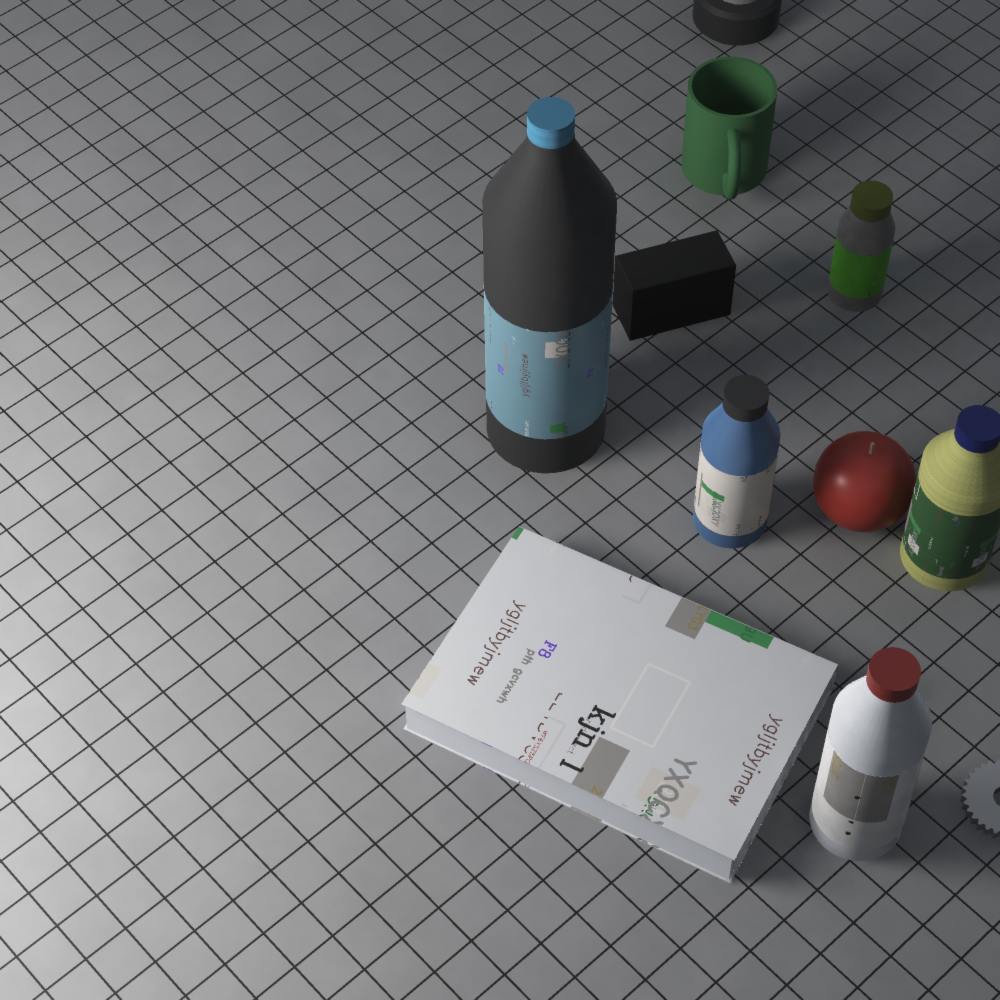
Operator: What is the distance between the point at x=556, y=309 and the bottle at pixel x=956, y=504, measured point to point?
A: 3.9 ft B: 0.5 ft C: 1.9 ft D: 1.0 ft
Robot: D
Operator: Does the point at x=89, y=710 appear closer to the camera than the point at x=478, y=189 in this picture?
A: Yes B: No
Robot: A
Operator: Give me the range from the camera to the point at x=513, y=668.
A: 2.1 ft B: 1.4 ft C: 4.7 ft D: 3.1 ft
Robot: C
Operator: Estimate depth: the bottle at pixel x=956, y=504.
A: 9.0 ft B: 4.7 ft
Robot: B
Operator: Does the point at x=247, y=522 fall at a range of less than 10 ft from the camera?
A: No B: Yes
Robot: B
